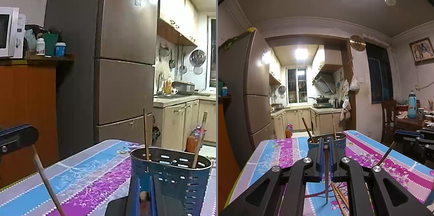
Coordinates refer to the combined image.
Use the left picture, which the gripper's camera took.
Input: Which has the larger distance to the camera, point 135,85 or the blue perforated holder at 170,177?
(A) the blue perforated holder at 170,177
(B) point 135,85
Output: (B) point 135,85
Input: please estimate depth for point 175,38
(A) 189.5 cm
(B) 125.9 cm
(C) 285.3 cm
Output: (C) 285.3 cm
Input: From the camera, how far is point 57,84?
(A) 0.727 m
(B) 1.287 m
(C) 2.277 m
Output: (B) 1.287 m
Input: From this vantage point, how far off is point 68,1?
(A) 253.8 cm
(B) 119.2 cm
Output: (B) 119.2 cm
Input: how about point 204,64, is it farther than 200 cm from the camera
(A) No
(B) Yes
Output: (B) Yes
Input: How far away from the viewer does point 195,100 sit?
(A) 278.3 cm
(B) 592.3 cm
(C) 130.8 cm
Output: (A) 278.3 cm
